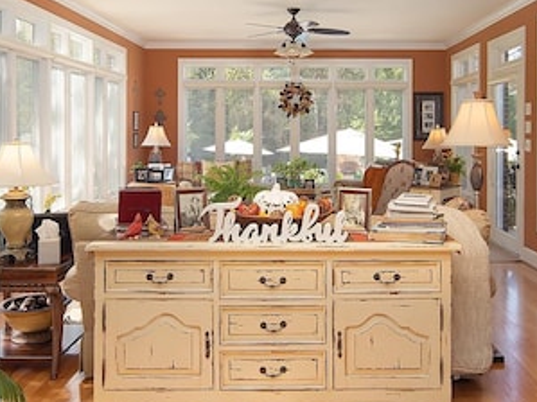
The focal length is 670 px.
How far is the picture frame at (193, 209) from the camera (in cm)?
328.3
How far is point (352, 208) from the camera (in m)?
3.322
